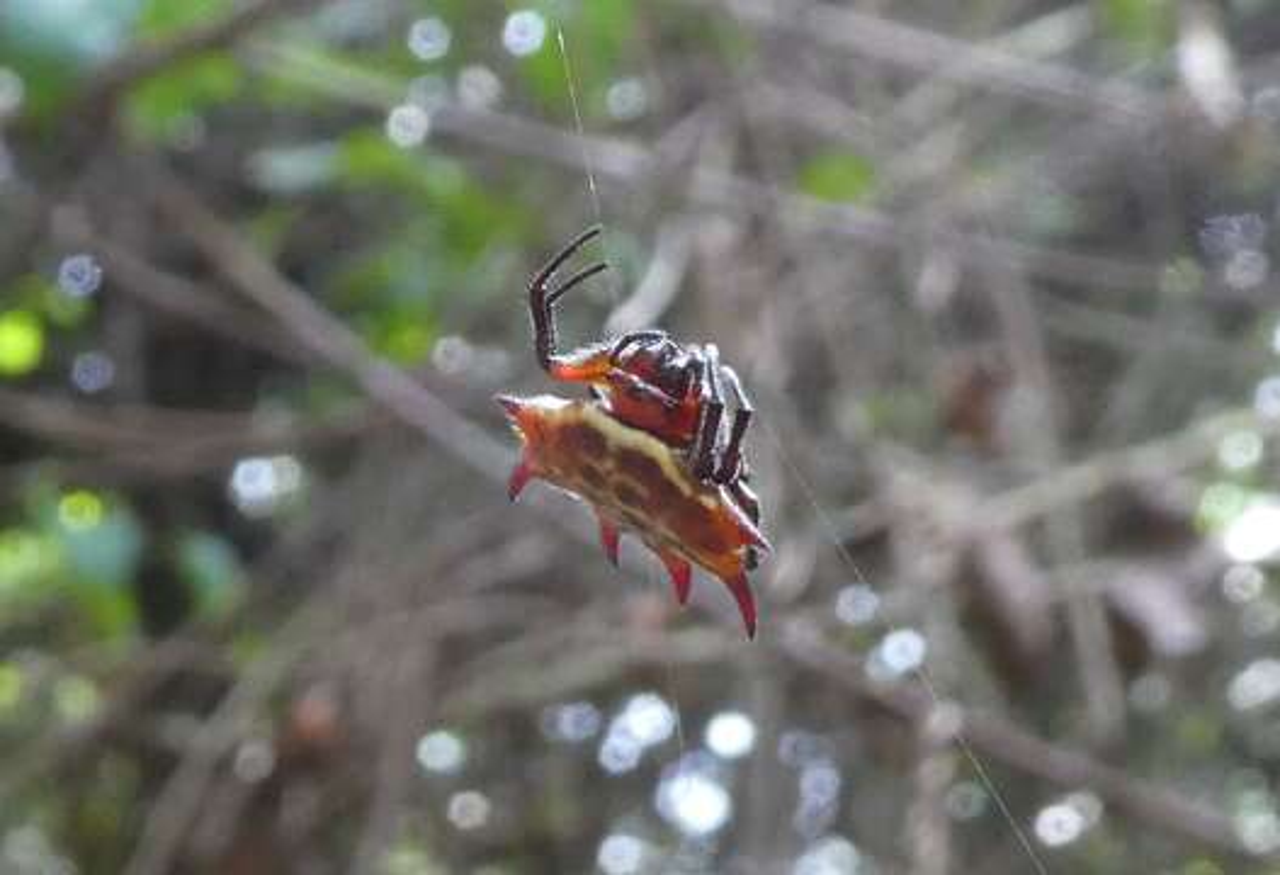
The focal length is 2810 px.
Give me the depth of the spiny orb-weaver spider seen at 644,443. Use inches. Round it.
about 3 in
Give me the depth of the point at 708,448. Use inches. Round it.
about 3 in
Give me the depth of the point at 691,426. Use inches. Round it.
about 3 in
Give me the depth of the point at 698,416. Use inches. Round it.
about 4 in
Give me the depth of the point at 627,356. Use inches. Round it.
about 4 in
